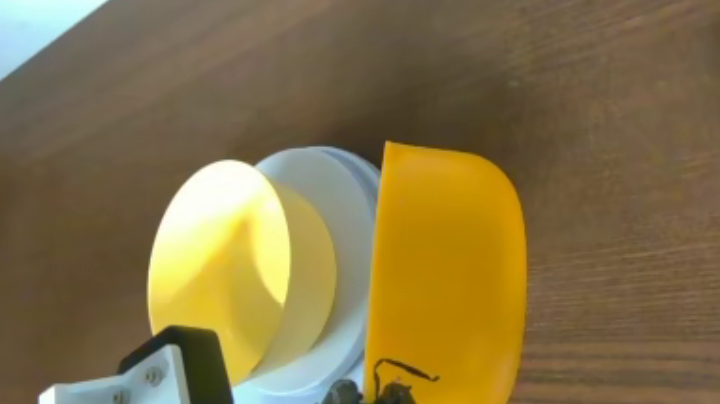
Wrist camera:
For the bright yellow plastic scoop @ (448, 282) and point (570, 288), whose distance to the camera is larger? Point (570, 288)
Assess if point (623, 62) is at a larger distance from the camera than point (260, 44). No
In three-dimensional space, how far apart are point (290, 376) and the bright yellow plastic scoop @ (448, 282)? Around 0.246 metres
what is distance of point (226, 119) to the camera Around 0.478 metres
Is it more than 0.1 metres from the camera to point (681, 305)? Yes
Measured from the camera, is point (585, 147) farther than point (290, 376)? No
